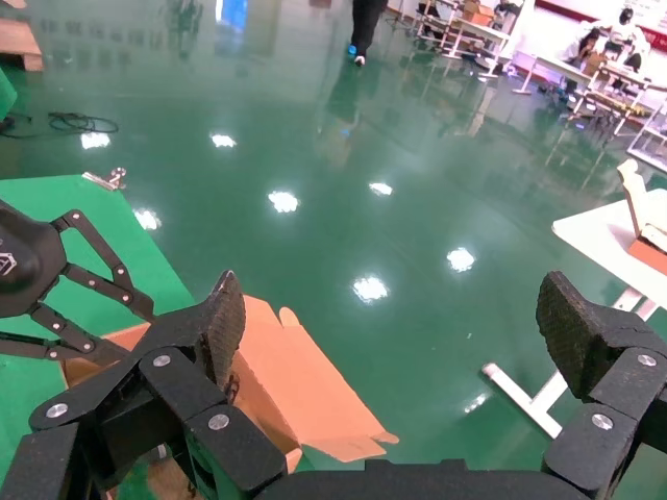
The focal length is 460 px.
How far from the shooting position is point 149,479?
0.493 metres

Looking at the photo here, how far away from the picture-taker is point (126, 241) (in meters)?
0.792

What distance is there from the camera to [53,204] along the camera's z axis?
814 millimetres

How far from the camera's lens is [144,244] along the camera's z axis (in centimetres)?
79.9

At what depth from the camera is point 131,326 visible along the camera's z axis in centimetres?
64.6

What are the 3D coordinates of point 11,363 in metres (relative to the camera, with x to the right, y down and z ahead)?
(-0.381, 0.134, 0.556)

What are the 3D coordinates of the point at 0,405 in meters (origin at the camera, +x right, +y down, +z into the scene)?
(-0.364, 0.171, 0.513)

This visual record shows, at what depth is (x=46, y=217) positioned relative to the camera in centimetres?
78.4

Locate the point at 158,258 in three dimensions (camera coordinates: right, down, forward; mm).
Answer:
(-292, 15, 780)

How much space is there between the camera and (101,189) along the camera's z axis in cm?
89.3

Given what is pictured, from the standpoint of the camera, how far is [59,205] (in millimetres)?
819

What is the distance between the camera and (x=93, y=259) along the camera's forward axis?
731 millimetres
